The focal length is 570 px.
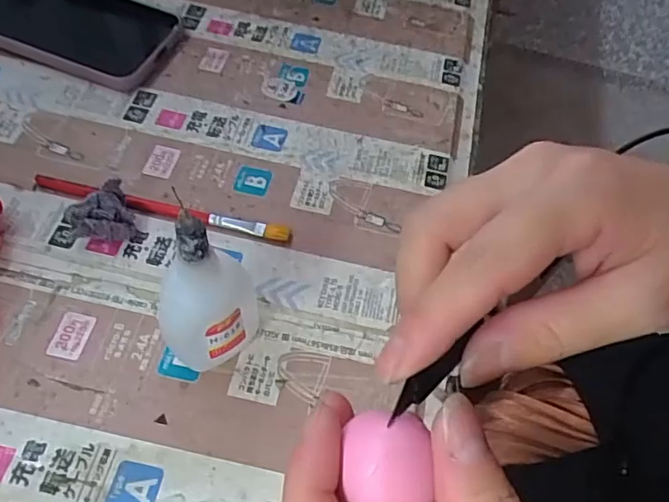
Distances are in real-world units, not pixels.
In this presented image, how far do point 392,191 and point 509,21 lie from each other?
1.610 m

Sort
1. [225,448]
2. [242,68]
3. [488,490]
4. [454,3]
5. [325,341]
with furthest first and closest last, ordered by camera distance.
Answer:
[454,3], [242,68], [325,341], [225,448], [488,490]

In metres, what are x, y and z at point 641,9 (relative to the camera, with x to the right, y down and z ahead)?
(1.009, -0.795, 1.875)

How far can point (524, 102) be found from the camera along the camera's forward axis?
1.469 metres

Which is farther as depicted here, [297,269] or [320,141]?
[320,141]

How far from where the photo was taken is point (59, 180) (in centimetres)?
32.5

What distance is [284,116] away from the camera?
1.217ft

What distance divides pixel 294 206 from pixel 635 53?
1790 mm

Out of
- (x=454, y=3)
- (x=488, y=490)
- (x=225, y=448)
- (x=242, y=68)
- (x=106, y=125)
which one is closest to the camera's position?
(x=488, y=490)

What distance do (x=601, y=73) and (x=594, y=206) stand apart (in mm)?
1766

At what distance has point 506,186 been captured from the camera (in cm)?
16.0

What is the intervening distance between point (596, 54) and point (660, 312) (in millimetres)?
1844

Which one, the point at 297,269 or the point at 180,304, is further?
the point at 297,269

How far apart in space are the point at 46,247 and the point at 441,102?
260 millimetres

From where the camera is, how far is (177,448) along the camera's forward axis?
0.826 ft

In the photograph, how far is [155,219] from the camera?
1.040 feet

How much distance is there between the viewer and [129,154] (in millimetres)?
344

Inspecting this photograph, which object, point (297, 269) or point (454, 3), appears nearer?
point (297, 269)

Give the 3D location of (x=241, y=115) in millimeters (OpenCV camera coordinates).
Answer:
(-60, -88, 368)

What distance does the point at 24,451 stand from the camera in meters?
0.247

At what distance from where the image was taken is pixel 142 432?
25.4 cm

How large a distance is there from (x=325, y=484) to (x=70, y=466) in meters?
0.163

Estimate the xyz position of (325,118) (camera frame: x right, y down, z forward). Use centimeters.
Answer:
(-0.6, -8.7, 37.2)
